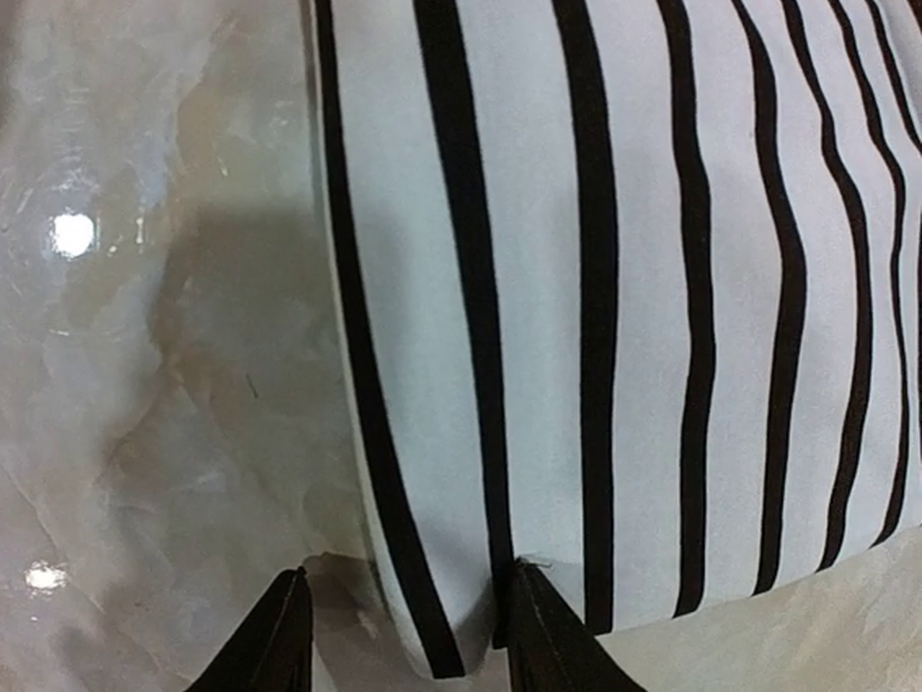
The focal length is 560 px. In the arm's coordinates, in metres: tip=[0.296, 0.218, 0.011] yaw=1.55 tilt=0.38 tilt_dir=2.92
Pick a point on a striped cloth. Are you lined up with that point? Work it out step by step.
Striped cloth: at (622, 147)
Where the gripper would land: (408, 594)
Error right in the picture ≈ 0.040 m
Error up in the picture ≈ 0.081 m
Picture right, in the arm's axes = (cos(yaw), sin(yaw)) = (cos(1.55), sin(1.55)) = (0.021, 1.000)
Picture up, in the arm's axes = (-sin(yaw), cos(yaw)) = (-1.000, 0.021)
Move = error right * picture right + error up * picture up = 0.040 * (0.021, 1.000) + 0.081 * (-1.000, 0.021) = (-0.080, 0.042) m
Goal = tip + move = (0.296, 0.218) + (-0.080, 0.042) = (0.216, 0.260) m
Length of the move = sqrt((-0.080)^2 + 0.042^2) = 0.090 m
Lined up (within 0.02 m)? 0.090 >= 0.02, so no
